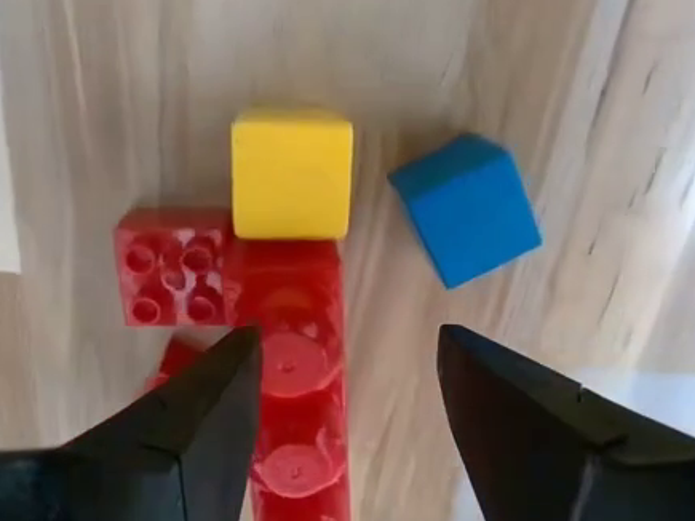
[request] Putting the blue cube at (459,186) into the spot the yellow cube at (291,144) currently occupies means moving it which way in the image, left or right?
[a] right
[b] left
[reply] [b]
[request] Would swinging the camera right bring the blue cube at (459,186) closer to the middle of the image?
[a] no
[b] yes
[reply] [b]
